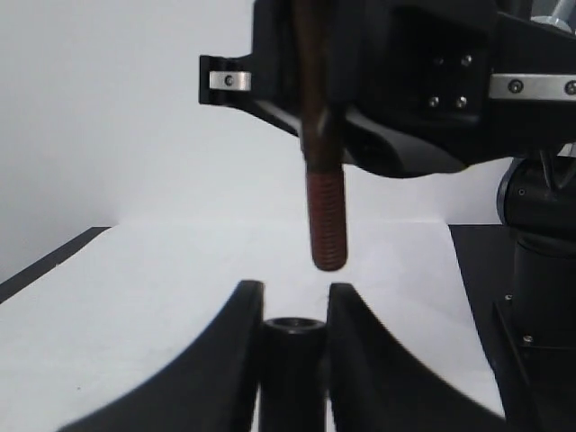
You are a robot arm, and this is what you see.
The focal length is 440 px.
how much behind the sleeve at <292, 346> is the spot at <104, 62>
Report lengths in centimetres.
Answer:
62cm.
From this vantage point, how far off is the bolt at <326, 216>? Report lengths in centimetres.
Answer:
11cm.
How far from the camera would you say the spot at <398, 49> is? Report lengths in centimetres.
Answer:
10cm.
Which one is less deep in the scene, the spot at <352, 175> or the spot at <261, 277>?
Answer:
The spot at <261, 277>.
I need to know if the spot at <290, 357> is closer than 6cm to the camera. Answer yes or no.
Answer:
No.
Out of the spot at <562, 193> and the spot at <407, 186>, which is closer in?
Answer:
The spot at <562, 193>.
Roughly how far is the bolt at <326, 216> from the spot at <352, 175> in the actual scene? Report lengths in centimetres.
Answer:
62cm.
